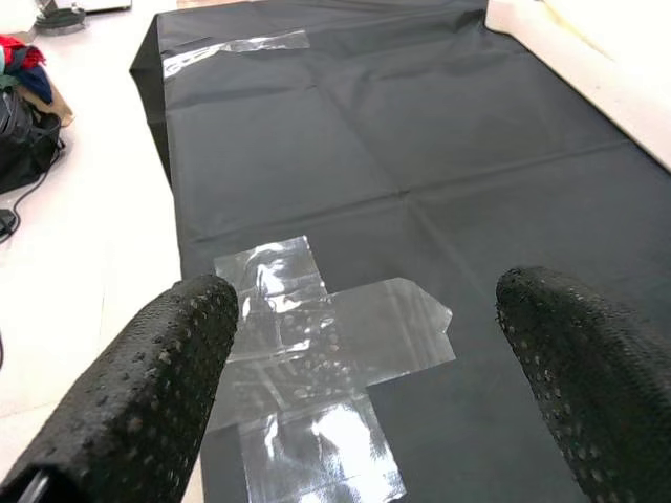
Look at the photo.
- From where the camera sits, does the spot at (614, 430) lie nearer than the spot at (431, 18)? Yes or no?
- Yes
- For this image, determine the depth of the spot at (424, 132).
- Roughly 33.4 centimeters
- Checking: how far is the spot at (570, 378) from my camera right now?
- Roughly 7.3 centimeters
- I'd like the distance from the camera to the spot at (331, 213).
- Roughly 26.3 centimeters
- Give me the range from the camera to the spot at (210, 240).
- Roughly 24.6 centimeters
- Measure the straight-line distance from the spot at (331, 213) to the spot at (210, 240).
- Roughly 7.4 centimeters
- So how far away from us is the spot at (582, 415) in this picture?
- Roughly 7.0 centimeters
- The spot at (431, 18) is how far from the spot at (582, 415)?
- Roughly 57.2 centimeters
